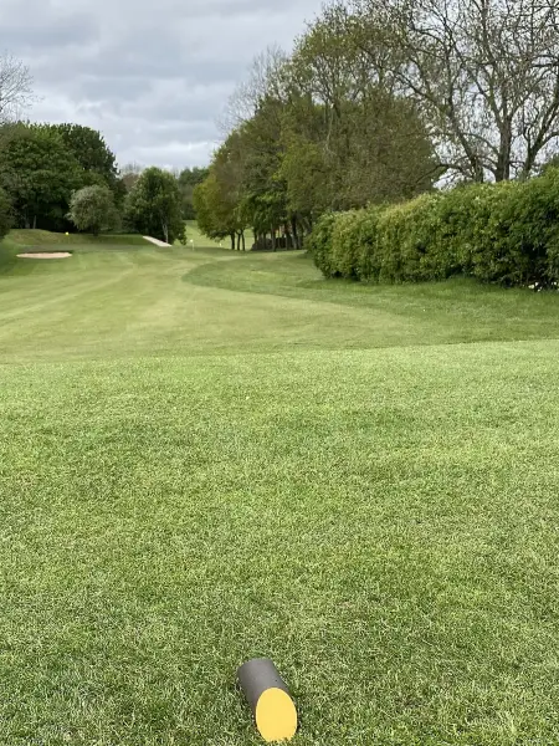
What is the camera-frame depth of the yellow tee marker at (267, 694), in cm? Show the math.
Opposite edges: (251, 659), (286, 740)
Actual span across the line of sight ≈ 22.7 cm
Span in the image = √((286 − 251)² + (740 − 659)²) = 88 px
Focal length ≈ 740 px
Depth = focal length × actual span / span in the image = 740 × 22.7 / 88 = 190.9 cm
